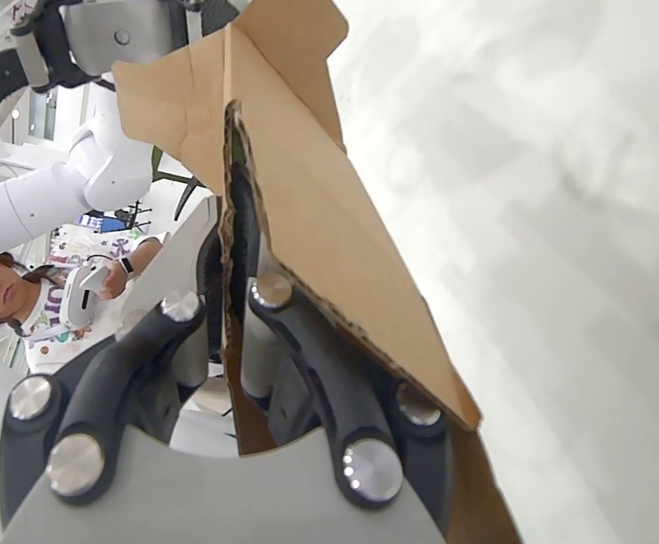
How far off is the point at (x=530, y=252) from whoever took this picture in millimetres?
=> 264
How far off is the point at (x=480, y=156) from whoever took this picture in millimetres?
=> 295
How far off is the point at (x=628, y=466) from whoever took this picture in millimetres?
=> 217
